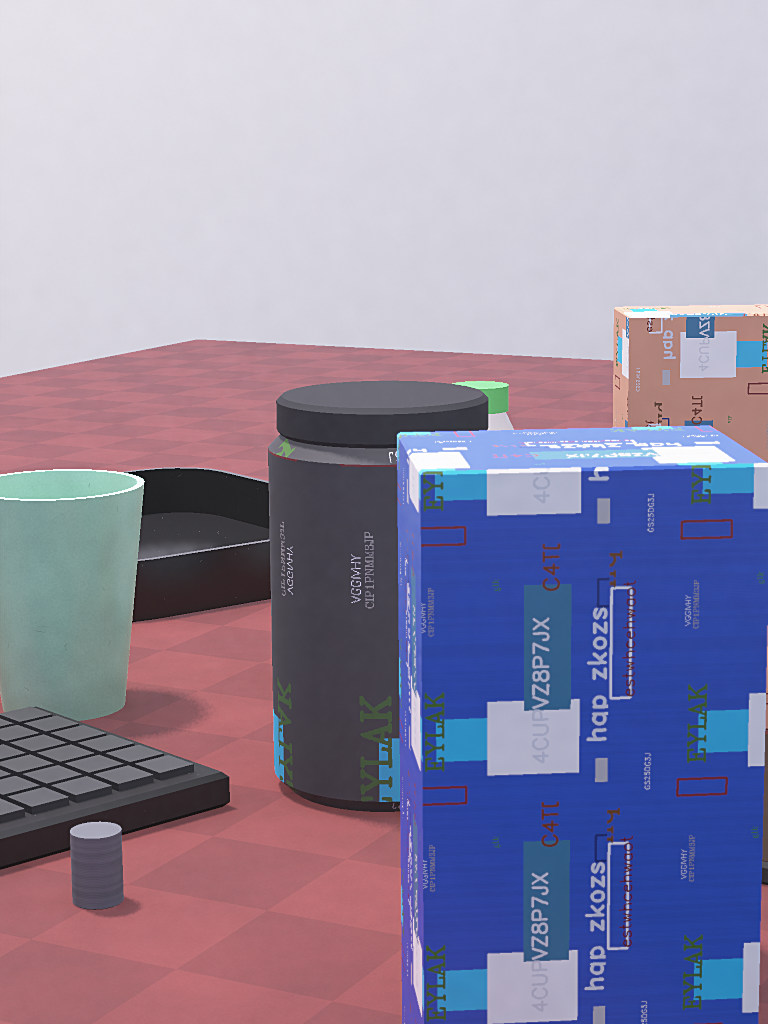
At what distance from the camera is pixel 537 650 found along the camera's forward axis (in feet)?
1.813

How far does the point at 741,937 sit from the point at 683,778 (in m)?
0.046

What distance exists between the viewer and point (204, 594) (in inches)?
45.57

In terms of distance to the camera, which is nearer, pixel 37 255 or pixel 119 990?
pixel 119 990

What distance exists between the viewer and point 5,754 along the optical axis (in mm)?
854

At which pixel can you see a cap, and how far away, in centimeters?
[96, 865], 73.4 centimeters

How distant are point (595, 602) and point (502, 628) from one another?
24 millimetres

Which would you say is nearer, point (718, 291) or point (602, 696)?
point (602, 696)

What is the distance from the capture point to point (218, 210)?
3.845m

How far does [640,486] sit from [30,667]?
1.521ft

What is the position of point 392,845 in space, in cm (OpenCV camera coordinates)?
(0.3, 12.0, 79.7)

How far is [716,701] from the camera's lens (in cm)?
55.9

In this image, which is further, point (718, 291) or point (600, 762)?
point (718, 291)

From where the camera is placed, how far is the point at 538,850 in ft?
1.845

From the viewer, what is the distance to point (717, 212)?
168.04 inches

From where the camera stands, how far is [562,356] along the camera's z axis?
4.179 m

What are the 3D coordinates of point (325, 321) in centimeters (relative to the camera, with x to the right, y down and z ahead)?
(-10.5, -34.2, 396.4)

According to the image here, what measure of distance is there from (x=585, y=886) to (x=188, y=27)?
335.4cm
